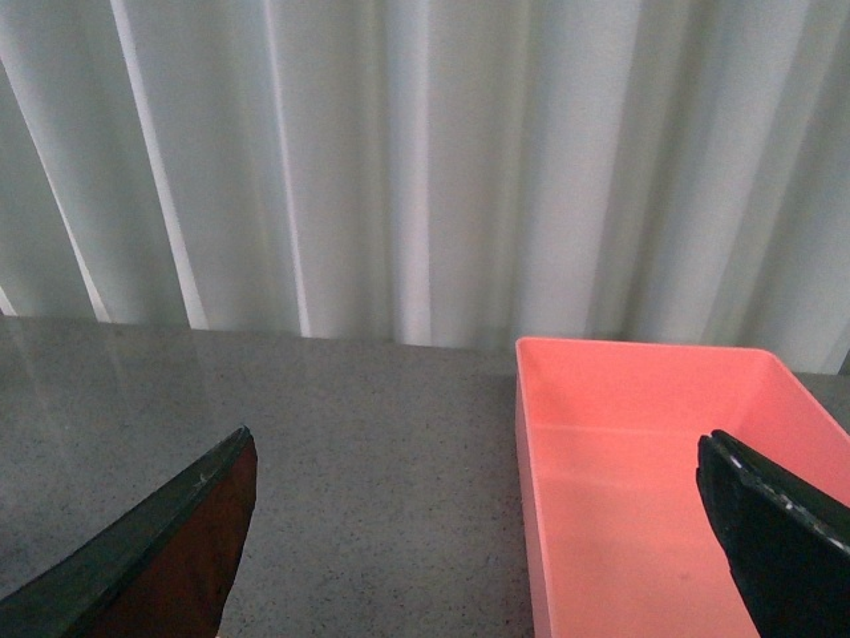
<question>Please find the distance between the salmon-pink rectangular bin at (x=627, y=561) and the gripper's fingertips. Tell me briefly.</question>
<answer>roughly 38.5 cm</answer>
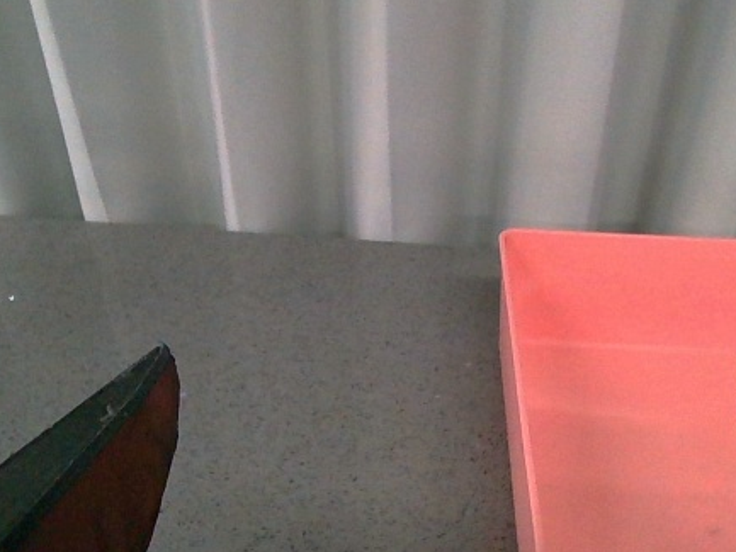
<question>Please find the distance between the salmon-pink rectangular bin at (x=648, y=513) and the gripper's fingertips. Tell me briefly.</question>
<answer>roughly 38.7 cm</answer>
